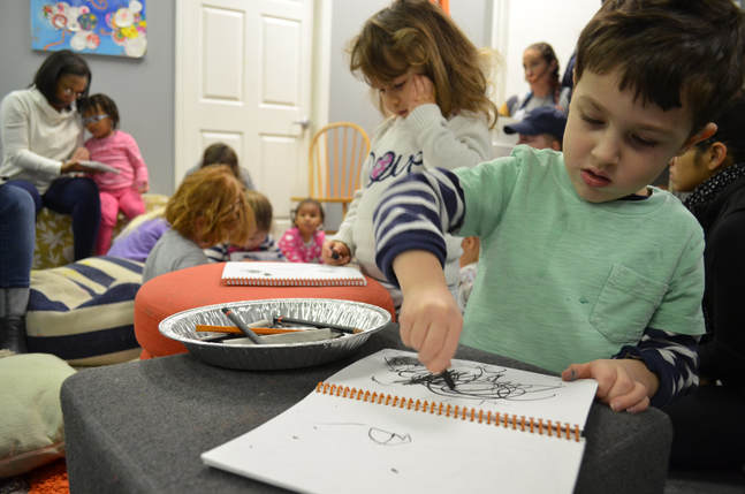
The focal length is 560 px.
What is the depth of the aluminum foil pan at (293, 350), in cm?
54.5
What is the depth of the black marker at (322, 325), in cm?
59.3
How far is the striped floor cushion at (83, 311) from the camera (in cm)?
150.8
